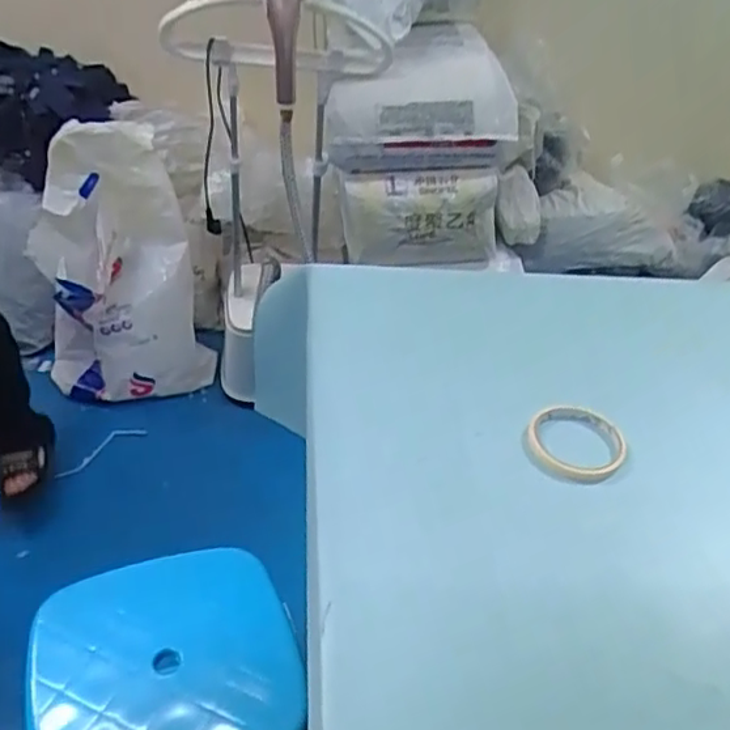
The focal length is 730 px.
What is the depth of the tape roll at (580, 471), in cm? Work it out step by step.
Endpoints: (523, 444), (627, 444)
Actual size ≈ 9.4 cm
Size in pixels = 627 − 523 = 104 px
Distance from the camera = focal length × actual size / size in pixels = 730 × 9.4 / 104 = 66.0 cm
